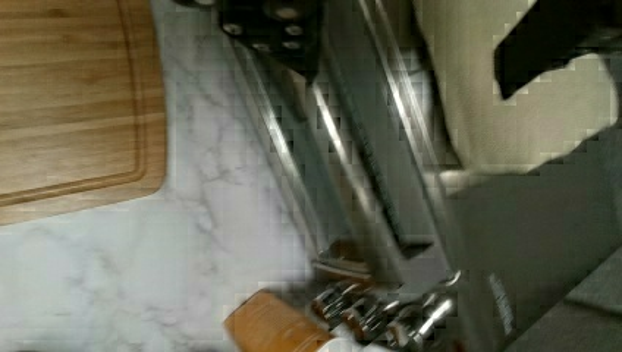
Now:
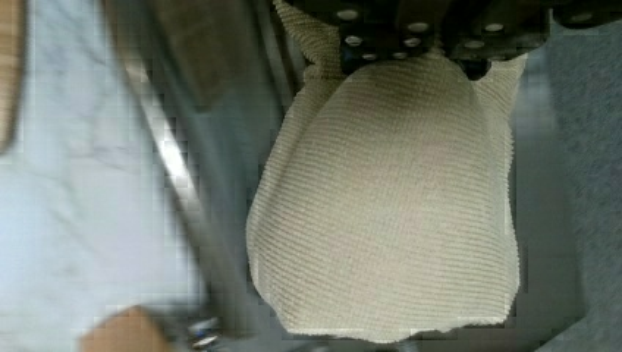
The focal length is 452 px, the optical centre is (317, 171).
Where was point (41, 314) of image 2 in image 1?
[198, 304]
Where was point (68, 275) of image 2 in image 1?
[213, 272]
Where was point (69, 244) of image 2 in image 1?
[212, 248]
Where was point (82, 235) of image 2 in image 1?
[220, 240]
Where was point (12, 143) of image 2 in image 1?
[165, 178]
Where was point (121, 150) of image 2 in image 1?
[239, 171]
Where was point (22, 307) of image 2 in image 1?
[185, 300]
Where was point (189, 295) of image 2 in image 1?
[301, 278]
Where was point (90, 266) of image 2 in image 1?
[228, 263]
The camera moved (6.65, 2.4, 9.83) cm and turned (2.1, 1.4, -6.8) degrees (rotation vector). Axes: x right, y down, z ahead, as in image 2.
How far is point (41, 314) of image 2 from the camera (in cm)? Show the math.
In image 1: (198, 304)
Lens distortion: small
Without the rotation = (198, 304) rotated by (-2.1, -1.4, 6.8) degrees = (169, 307)
Parallax in x = 169 - 41 = 128 px
Pixels from centre = 169 - 317 = -148 px
Depth = (focal length × move right - pixels from centre × move ahead) / parallax = (452 × 6.65 - (-148) × 9.83) / 128 = (3005.8 - (-1454.84)) / 128 = 4460.64 / 128 = 34.8 cm
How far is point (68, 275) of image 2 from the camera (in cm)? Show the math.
In image 1: (213, 272)
Lens distortion: small
Without the rotation = (213, 272) rotated by (-2.1, -1.4, 6.8) degrees = (188, 276)
Parallax in x = 188 - 68 = 120 px
Pixels from centre = 188 - 317 = -129 px
Depth = (focal length × move right - pixels from centre × move ahead) / parallax = (452 × 6.65 - (-129) × 9.83) / 120 = (3005.8 - (-1268.07)) / 120 = 4273.87 / 120 = 35.6 cm
